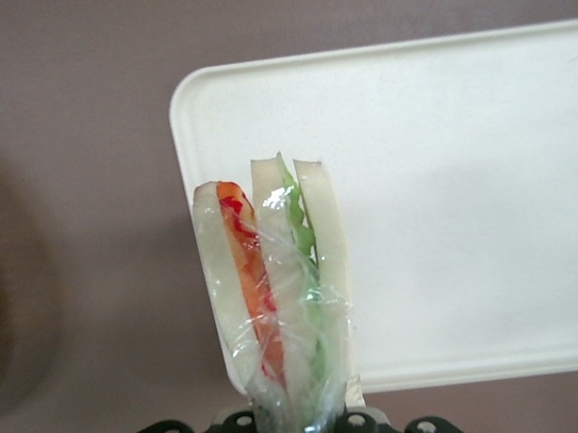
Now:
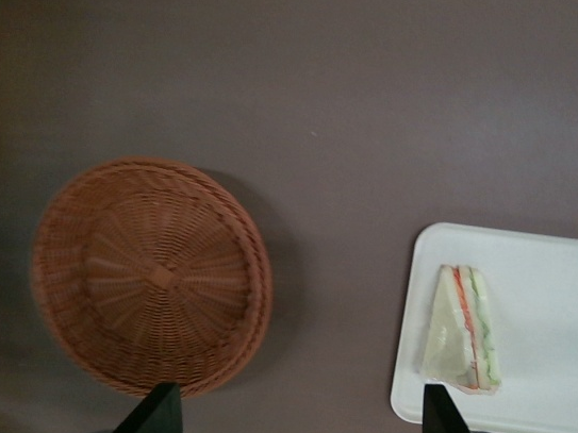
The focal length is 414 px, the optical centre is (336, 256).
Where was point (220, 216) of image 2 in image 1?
out of view
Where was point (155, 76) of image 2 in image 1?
out of view
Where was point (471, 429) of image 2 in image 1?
[365, 389]
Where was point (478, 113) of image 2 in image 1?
out of view
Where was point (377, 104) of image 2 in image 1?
out of view
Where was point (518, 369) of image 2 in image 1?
[410, 284]
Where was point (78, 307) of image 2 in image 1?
out of view
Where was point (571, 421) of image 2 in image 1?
[511, 342]
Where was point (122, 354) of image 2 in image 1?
out of view
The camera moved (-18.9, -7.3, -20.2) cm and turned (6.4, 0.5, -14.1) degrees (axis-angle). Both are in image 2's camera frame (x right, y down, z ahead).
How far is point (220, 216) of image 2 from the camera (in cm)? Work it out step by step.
In image 1: out of view, so can't triangulate
Depth ≈ 50.0 cm
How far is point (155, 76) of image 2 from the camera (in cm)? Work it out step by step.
In image 1: out of view, so can't triangulate
Depth ≈ 48.9 cm
